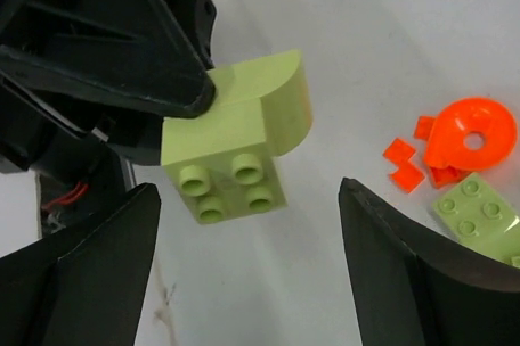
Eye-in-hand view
To avoid crossing, the arm entering from the image's left edge should take which object, the pale yellow-green block @ (218, 155) or the green block @ (484, 221)?
Answer: the pale yellow-green block
To slide the green block @ (484, 221) horizontally in the image until it touches the pale yellow-green block @ (218, 155), which way does the green block @ (484, 221) move, left or right?
Answer: left
If the arm drove the camera straight at either of the green block @ (484, 221) or the pale yellow-green block @ (218, 155) at the same speed, which would leave more time to stop before impact?
Answer: the green block
A gripper starting at the camera moves straight at a fixed speed. Which of the pale yellow-green block @ (218, 155) or the green block @ (484, 221) takes less time to reach?
Answer: the pale yellow-green block
